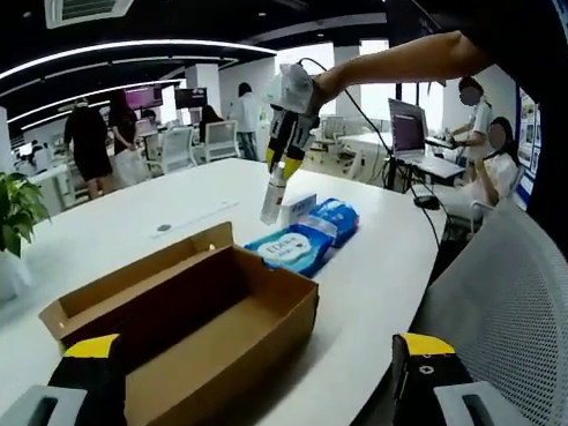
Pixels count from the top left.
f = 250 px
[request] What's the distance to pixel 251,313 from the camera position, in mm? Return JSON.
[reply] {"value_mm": 343}
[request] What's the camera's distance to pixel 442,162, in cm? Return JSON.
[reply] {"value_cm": 94.8}
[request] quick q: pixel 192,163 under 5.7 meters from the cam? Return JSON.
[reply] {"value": true}
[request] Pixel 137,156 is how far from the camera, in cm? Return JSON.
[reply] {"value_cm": 243.1}
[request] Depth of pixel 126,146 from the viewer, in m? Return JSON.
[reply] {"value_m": 2.241}
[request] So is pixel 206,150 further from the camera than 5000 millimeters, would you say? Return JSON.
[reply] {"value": false}
